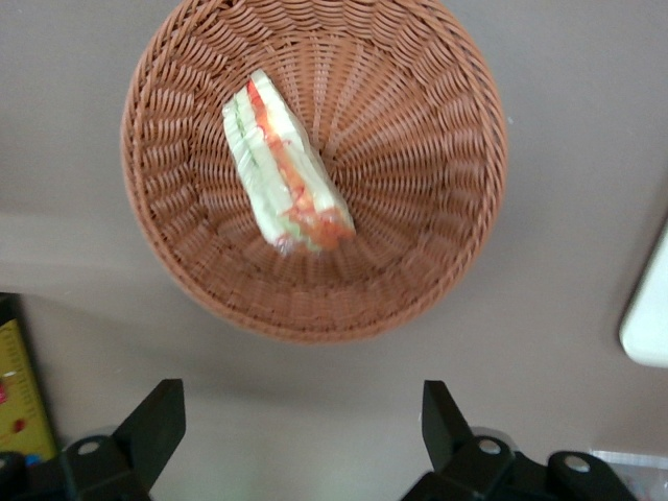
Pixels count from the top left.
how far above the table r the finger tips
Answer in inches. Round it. 9
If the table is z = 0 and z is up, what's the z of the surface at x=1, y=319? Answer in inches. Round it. 1
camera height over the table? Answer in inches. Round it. 14
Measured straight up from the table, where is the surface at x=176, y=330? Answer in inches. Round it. 0
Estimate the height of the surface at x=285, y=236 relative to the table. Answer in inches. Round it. 5
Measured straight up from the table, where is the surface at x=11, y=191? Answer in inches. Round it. 0
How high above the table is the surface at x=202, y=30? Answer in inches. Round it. 2
